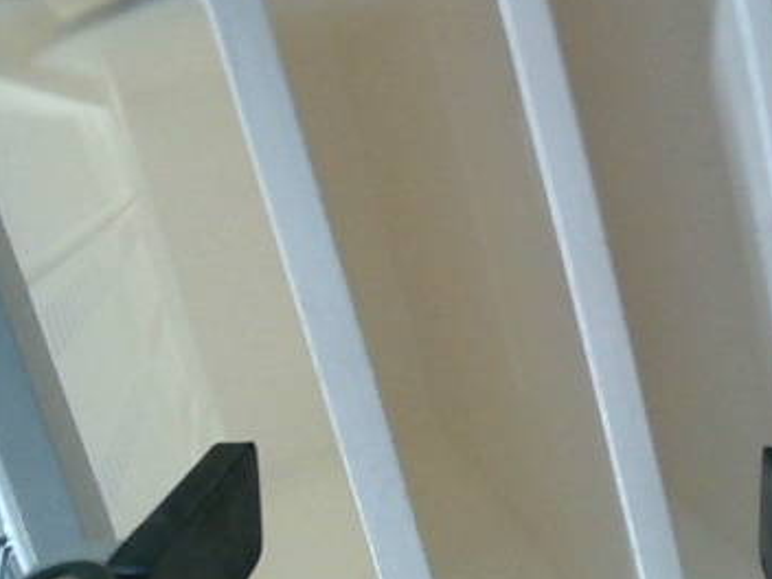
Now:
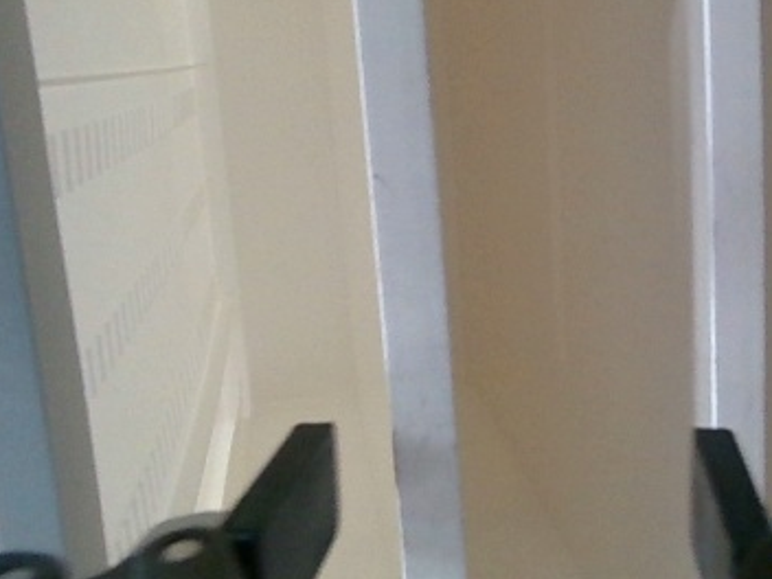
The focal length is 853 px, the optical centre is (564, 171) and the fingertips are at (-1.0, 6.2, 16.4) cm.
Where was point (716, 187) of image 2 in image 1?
[570, 251]
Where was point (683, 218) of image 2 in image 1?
[556, 275]
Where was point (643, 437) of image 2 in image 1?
[573, 451]
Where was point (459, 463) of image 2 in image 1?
[411, 505]
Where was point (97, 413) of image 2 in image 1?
[117, 516]
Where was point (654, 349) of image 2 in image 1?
[563, 380]
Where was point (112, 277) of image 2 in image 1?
[106, 406]
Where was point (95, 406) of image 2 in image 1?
[114, 511]
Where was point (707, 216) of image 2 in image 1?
[570, 274]
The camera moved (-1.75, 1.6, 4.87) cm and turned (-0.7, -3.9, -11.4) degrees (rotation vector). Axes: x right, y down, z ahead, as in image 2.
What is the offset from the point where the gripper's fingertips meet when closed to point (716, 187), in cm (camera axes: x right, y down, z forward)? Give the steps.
Same point in image 1: (570, 251)
Lens distortion: small
Without the rotation = (570, 251) rotated by (0.7, 3.9, 11.4) degrees = (613, 246)
Disparity in x = 613 - 716 = -103 px
Pixels from centre = 613 - 564 = 49 px
Depth = (focal length * move right - pixels from centre * move ahead) / disparity = (853 * (-1.75) - 49 * 4.87) / (-103) = (-1492.75 - 238.63) / (-103) = -1731.38 / (-103) = 16.8 cm
Right of the camera = (x - centre x) * depth / focal length = (716 - 564) * 16.8 / 853 = 3.0 cm
Down from the camera = (y - centre y) * depth / focal length = (187 - 171) * 16.8 / 853 = 0.3 cm
From the fingertips = (right, down, depth) - fingertips = (3.0, 0.3, 16.8) - (-1.0, 6.2, 16.4) = (4.0, -5.9, 0.4) cm
Between the fingers? no
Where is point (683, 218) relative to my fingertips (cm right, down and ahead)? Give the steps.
Same point in image 1: (556, 275)
Lens distortion: small
Without the rotation = (556, 275) rotated by (0.7, 3.9, 11.4) degrees = (594, 267)
Disparity in x = 594 - 683 = -89 px
Pixels from centre = 594 - 564 = 30 px
Depth = (focal length * move right - pixels from centre * move ahead) / disparity = (853 * (-1.75) - 30 * 4.87) / (-89) = (-1492.75 - 146.1) / (-89) = -1638.85 / (-89) = 18.4 cm
Right of the camera = (x - centre x) * depth / focal length = (683 - 564) * 18.4 / 853 = 2.6 cm
Down from the camera = (y - centre y) * depth / focal length = (218 - 171) * 18.4 / 853 = 1.0 cm
From the fingertips = (right, down, depth) - fingertips = (2.6, 1.0, 18.4) - (-1.0, 6.2, 16.4) = (3.6, -5.2, 2.0) cm
Between the fingers? no
